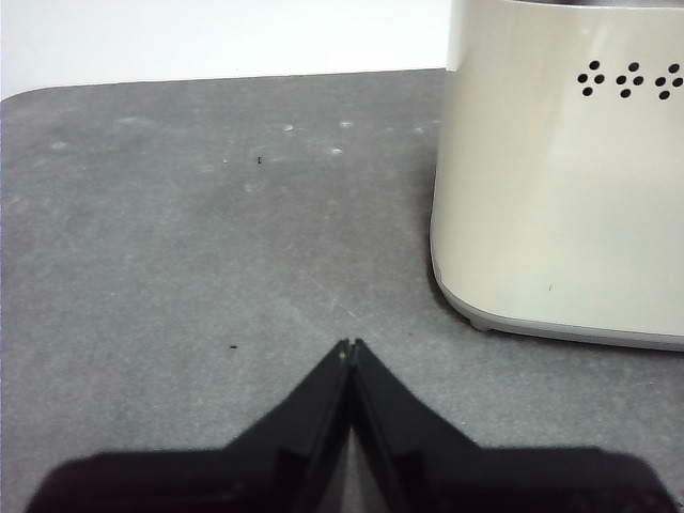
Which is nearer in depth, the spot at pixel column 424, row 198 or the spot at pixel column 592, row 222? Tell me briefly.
The spot at pixel column 592, row 222.

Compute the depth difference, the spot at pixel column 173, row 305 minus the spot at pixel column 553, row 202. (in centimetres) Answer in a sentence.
It's 9.5 cm farther away.

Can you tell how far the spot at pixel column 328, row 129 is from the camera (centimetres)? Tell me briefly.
About 52.7 cm.

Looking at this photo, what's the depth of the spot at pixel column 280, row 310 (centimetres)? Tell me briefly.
About 29.7 cm.

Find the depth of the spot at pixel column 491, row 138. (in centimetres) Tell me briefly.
20.7 cm from the camera.

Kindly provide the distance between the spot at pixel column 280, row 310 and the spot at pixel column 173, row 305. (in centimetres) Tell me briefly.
Estimated: 6.8 cm.

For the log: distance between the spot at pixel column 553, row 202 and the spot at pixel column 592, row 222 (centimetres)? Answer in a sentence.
They're about 1.9 cm apart.

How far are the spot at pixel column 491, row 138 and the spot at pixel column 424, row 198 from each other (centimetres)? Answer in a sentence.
They're about 19.4 cm apart.

